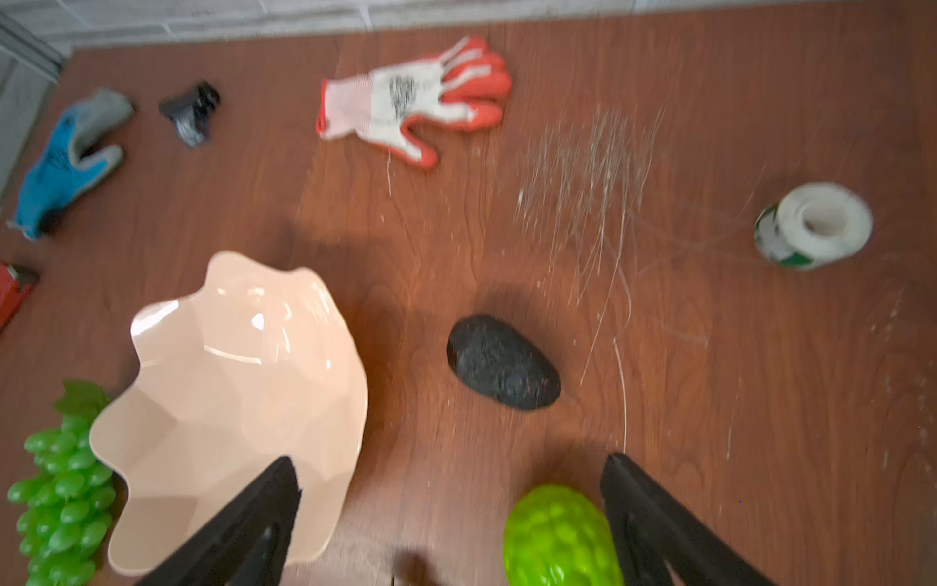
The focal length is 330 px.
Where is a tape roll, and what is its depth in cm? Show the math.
Position in the image: (810, 222)
Opposite edges: (798, 187), (825, 264)
Size in pixels = sqrt((825 - 798)^2 + (264 - 187)^2) = 82 px
True size ≈ 5.4 cm
Distance from the camera = focal length * true size / size in pixels = 330 * 5.4 / 82 = 21.7 cm
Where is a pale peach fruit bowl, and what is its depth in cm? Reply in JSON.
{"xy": [229, 406], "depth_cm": 32.6}
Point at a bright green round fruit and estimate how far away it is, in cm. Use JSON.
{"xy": [558, 537], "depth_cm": 19.6}
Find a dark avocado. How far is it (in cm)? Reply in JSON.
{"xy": [501, 363], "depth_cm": 23.6}
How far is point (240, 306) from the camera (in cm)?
31.8
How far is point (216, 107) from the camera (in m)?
0.441
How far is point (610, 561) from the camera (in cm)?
18.7
